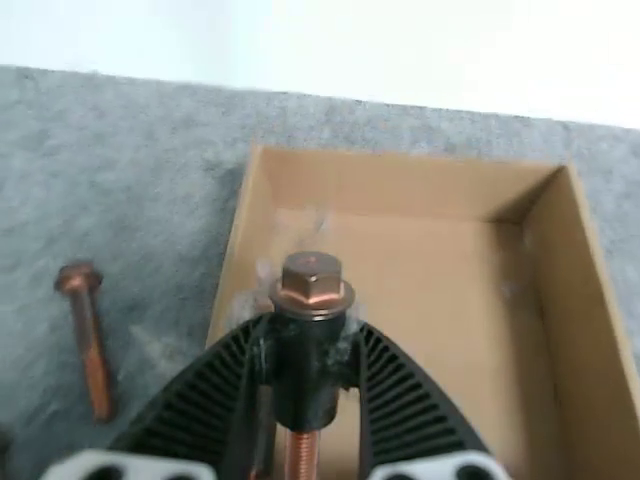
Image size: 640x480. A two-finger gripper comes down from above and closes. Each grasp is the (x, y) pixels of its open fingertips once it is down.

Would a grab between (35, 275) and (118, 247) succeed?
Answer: No

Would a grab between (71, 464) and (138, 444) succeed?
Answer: No

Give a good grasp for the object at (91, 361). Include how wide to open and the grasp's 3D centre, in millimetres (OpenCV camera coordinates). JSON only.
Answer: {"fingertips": [[57, 352], [128, 330]], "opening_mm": 33, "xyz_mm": [-115, 49, 219]}

